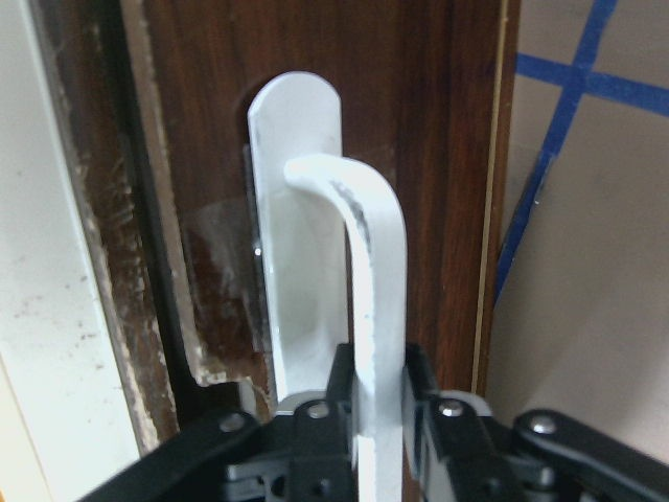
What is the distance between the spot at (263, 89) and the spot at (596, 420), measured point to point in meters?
0.254
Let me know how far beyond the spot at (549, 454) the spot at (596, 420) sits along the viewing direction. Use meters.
0.169
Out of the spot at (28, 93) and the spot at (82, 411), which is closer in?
spot at (28, 93)
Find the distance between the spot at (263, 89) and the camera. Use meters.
0.120
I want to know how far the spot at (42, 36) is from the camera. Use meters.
0.114
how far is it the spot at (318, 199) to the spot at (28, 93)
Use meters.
0.075
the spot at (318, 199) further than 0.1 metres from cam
Yes.
